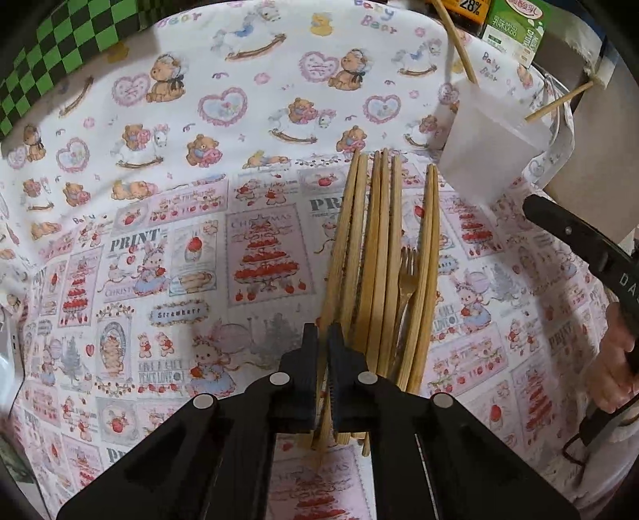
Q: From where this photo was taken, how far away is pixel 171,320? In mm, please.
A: Approximately 131 mm.
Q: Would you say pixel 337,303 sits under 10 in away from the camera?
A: Yep.
